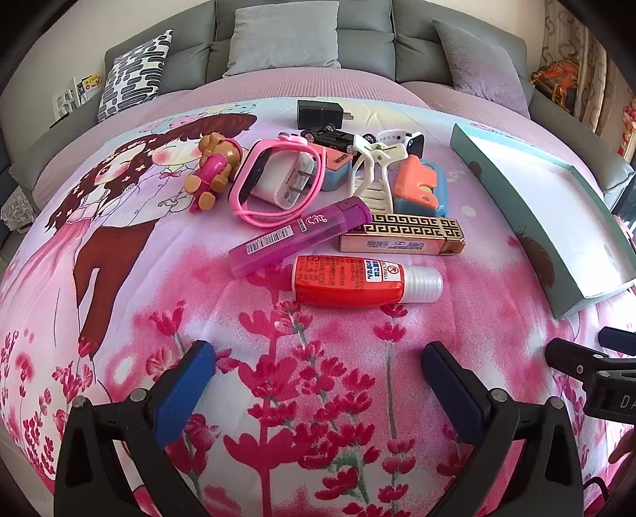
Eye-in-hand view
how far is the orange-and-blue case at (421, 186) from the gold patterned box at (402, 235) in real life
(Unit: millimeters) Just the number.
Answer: 54
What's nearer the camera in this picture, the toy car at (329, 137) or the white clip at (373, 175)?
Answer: white clip
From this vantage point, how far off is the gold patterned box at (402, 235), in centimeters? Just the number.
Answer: 13.3
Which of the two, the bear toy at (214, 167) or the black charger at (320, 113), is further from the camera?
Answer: black charger
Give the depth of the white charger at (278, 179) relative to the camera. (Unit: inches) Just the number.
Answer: 5.8
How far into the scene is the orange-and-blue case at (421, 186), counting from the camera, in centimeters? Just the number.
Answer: 15.7
